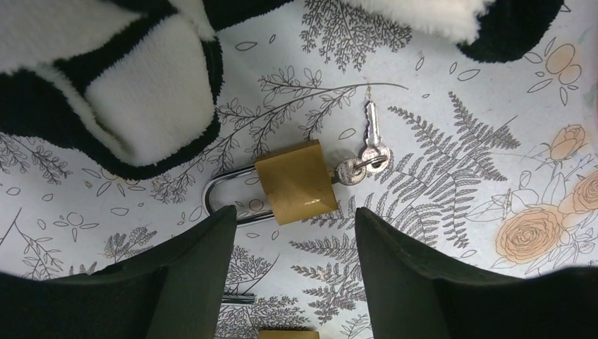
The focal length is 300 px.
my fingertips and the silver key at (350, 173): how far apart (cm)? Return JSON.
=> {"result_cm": 3.3}
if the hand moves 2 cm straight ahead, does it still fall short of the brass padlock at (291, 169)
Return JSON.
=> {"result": false}
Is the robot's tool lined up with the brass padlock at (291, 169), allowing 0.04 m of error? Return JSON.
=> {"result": true}
